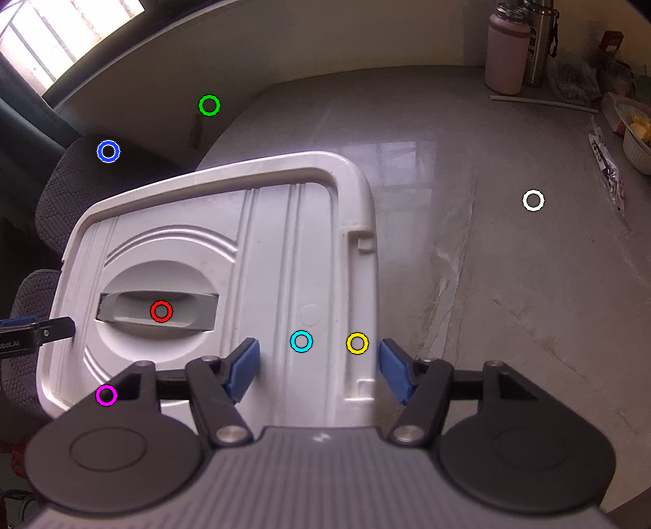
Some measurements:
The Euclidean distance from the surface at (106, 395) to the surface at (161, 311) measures 13.1 centimetres.
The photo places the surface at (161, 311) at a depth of 18.5 centimetres.
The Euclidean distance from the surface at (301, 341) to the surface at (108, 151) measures 85.6 centimetres.
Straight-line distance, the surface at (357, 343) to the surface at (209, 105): 73.1 centimetres.
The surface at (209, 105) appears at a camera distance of 63.2 centimetres.
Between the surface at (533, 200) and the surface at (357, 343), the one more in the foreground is the surface at (357, 343).
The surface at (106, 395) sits 6.4 centimetres from the camera.
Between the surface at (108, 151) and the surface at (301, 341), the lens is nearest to the surface at (301, 341).
